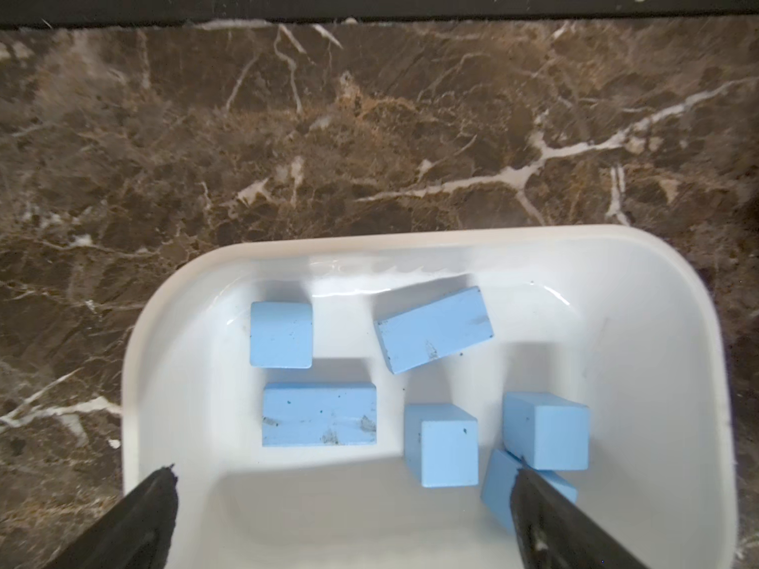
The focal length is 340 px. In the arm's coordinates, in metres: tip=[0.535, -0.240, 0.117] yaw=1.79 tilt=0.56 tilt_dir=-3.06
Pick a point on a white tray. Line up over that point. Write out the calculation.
White tray: at (385, 241)
Where the gripper would land: (330, 415)
Offset right in the picture ≈ 0.019 m
Offset up in the picture ≈ 0.074 m
Picture right, in the arm's axes = (cos(yaw), sin(yaw)) = (cos(1.79), sin(1.79)) = (-0.217, 0.976)
Picture up, in the arm's axes = (-sin(yaw), cos(yaw)) = (-0.976, -0.217)
Move = offset right × picture right + offset up × picture up = 0.019 × (-0.217, 0.976) + 0.074 × (-0.976, -0.217) = (-0.076, 0.002) m
New position = tip + move = (0.535, -0.240) + (-0.076, 0.002) = (0.459, -0.238) m
Length of the move = √((-0.076)² + 0.002²) = 0.076 m
Lined up before moving (within 0.02 m)? 0.076 ≥ 0.02, so no
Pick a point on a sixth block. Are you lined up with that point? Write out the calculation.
Sixth block: at (495, 493)
Where the gripper would land: (330, 415)
Offset right in the picture ≈ 0.092 m
Offset up in the picture ≈ -0.043 m
Picture right, in the arm's axes = (cos(yaw), sin(yaw)) = (cos(1.79), sin(1.79)) = (-0.217, 0.976)
Picture up, in the arm's axes = (-sin(yaw), cos(yaw)) = (-0.976, -0.217)
Move = offset right × picture right + offset up × picture up = 0.092 × (-0.217, 0.976) + (-0.043) × (-0.976, -0.217) = (0.022, 0.099) m
New position = tip + move = (0.535, -0.240) + (0.022, 0.099) = (0.557, -0.141) m
Length of the move = √(0.022² + 0.099²) = 0.101 m
Lined up (within 0.02 m)? 0.101 ≥ 0.02, so no
